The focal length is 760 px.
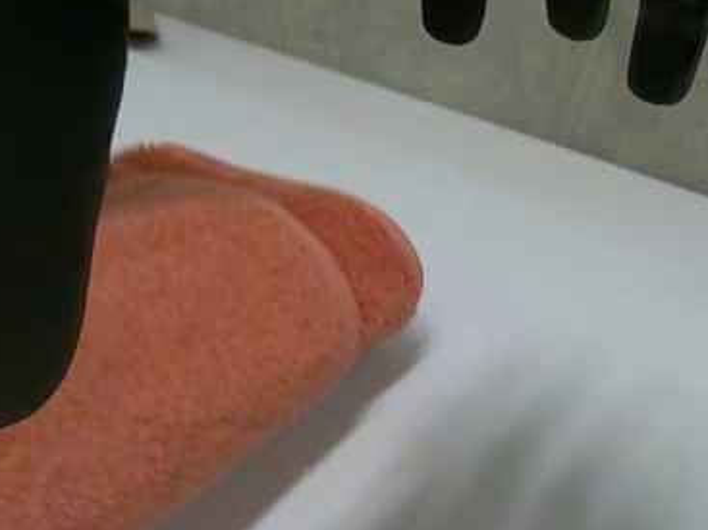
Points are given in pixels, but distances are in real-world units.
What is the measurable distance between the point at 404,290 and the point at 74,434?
5.17 inches

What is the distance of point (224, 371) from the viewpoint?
0.671ft

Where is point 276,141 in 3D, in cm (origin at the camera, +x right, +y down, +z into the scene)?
(-5.2, -8.4, 53.5)

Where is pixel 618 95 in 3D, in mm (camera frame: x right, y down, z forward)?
(223, -143, 630)

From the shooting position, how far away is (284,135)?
0.554 metres

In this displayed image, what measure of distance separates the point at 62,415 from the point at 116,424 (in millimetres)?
12

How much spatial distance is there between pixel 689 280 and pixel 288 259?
281 millimetres

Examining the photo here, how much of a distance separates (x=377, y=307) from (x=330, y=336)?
3.4 cm

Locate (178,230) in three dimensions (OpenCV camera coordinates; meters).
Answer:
(-0.051, -0.010, 0.229)

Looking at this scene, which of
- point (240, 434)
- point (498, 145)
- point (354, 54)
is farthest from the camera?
point (354, 54)

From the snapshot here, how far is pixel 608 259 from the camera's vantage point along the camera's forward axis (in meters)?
0.432

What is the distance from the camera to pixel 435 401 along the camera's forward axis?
278 mm

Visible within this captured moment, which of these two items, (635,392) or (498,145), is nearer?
(635,392)

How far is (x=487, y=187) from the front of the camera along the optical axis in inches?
20.33

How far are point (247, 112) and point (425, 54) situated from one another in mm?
219

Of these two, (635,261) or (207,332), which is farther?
(635,261)

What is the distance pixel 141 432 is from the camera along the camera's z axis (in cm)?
18.5

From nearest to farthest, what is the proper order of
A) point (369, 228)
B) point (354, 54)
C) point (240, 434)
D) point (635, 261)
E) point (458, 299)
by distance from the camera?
point (240, 434) < point (369, 228) < point (458, 299) < point (635, 261) < point (354, 54)

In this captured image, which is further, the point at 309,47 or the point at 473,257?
the point at 309,47

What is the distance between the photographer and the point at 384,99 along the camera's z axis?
71.8 centimetres

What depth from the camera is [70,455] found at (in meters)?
0.174

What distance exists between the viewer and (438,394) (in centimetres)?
28.2

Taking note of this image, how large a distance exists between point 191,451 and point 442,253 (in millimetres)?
231
